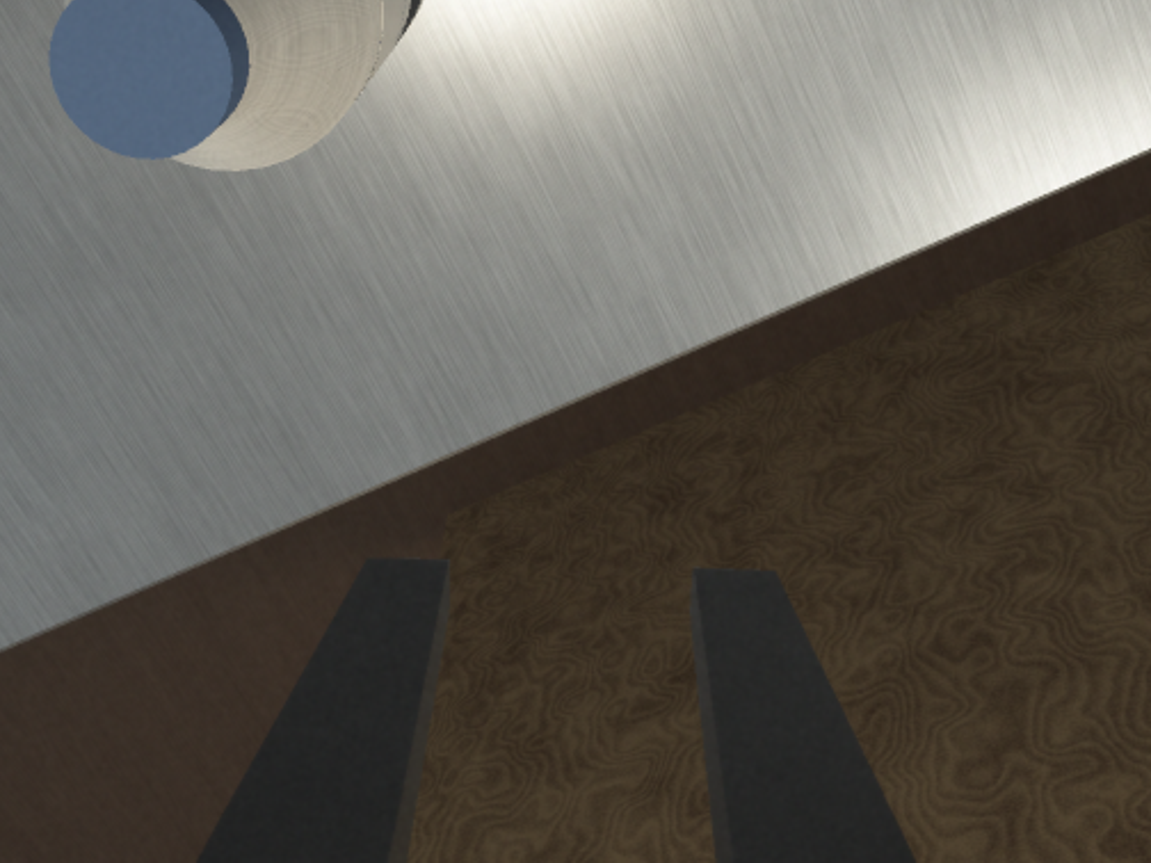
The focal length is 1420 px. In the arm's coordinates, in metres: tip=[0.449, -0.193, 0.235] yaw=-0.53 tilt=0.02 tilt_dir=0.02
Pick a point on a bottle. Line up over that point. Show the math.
Bottle: at (238, 3)
Spot straight below the gripper: (574, 26)
Offset right in the picture ≈ -0.059 m
Offset up in the picture ≈ 0.026 m
Picture right, in the arm's axes = (cos(yaw), sin(yaw)) = (cos(-0.53), sin(-0.53)) = (0.863, -0.506)
Picture up, in the arm's axes = (-sin(yaw), cos(yaw)) = (0.506, 0.863)
Move = offset right × picture right + offset up × picture up = -0.059 × (0.863, -0.506) + 0.026 × (0.506, 0.863) = (-0.038, 0.052) m
New position = tip + move = (0.449, -0.193) + (-0.038, 0.052) = (0.411, -0.141) m
Length of the move = √((-0.038)² + 0.052²) = 0.064 m
Lined up to begin with (within 0.02 m)? 0.064 ≥ 0.02, so no
